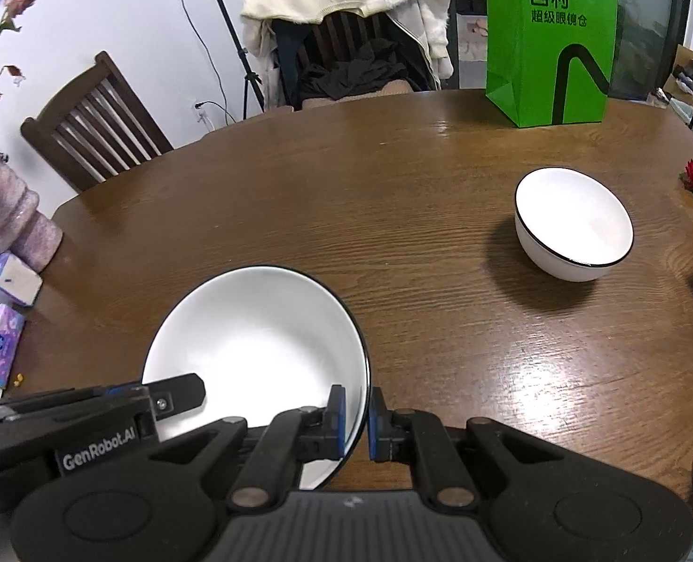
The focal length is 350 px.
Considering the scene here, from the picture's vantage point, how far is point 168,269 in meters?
0.392

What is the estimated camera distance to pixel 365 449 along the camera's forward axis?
9.56 inches

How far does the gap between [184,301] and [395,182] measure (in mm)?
293

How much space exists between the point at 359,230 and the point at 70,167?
0.821 m

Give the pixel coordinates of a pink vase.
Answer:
(15, 213)

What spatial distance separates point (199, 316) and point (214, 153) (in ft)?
1.456

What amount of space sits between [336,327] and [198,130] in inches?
61.58

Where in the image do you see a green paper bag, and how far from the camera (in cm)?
(551,44), 31.0 cm

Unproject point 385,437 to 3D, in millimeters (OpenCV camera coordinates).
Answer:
(11, 43, 89)

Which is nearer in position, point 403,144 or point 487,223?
point 487,223

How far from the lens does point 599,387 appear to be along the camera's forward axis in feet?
0.736

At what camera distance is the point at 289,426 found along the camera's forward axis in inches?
3.36

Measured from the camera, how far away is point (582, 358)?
9.49 inches

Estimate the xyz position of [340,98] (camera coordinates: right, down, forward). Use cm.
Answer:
(-2.2, -59.7, 102.8)

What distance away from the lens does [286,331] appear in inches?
6.69

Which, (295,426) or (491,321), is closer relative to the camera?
(295,426)

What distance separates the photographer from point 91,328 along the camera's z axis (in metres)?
0.375

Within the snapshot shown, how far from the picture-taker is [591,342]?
0.808ft

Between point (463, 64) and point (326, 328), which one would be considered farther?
point (463, 64)
